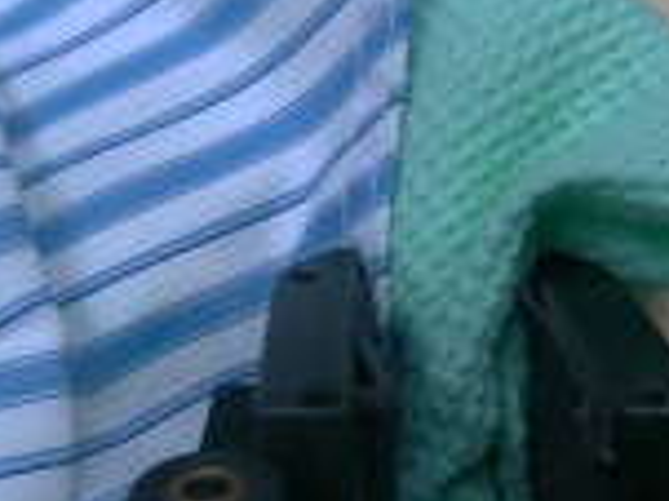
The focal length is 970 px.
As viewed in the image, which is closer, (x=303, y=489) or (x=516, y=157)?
(x=303, y=489)

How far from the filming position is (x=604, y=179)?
9.0 cm

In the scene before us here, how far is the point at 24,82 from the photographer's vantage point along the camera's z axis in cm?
11.3

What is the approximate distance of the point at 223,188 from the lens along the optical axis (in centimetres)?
10.4

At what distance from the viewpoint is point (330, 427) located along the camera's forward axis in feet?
0.224

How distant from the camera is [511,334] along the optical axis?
9.2 cm

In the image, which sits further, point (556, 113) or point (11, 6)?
point (11, 6)

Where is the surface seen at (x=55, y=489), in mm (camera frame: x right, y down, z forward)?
(-26, 23, 92)

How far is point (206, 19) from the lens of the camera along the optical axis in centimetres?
11.1

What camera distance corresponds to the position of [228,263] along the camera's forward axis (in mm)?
101

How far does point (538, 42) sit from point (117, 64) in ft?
0.161

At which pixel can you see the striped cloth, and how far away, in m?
(81, 24), 0.115 m

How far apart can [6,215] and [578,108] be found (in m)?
0.059

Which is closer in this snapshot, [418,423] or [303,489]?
[303,489]

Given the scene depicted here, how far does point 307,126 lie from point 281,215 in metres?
0.010

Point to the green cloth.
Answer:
(573,113)

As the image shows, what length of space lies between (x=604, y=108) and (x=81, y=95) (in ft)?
0.192

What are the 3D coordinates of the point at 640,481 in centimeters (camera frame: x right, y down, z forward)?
(2.2, 1.7, 6.9)

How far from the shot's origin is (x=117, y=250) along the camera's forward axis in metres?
0.101
